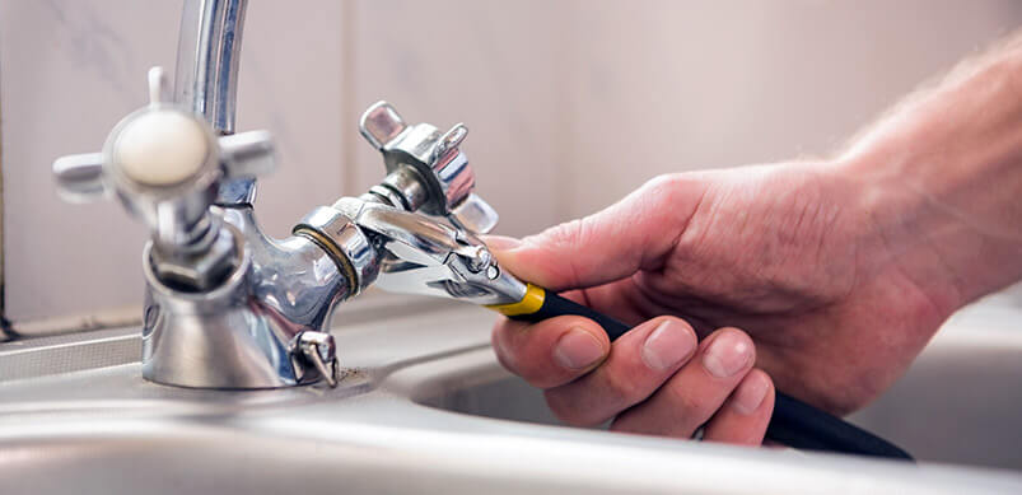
Operator: What's the biggest dimension of the pliers, in centimeters? Tell me briefly.
Robot: From one end to the other, the pliers is roughly 18 centimetres.
Operator: How long is the black rubber grip physically, in centimeters? Tell me briefly.
Robot: The physical length of the black rubber grip comes to roughly 14 centimetres.
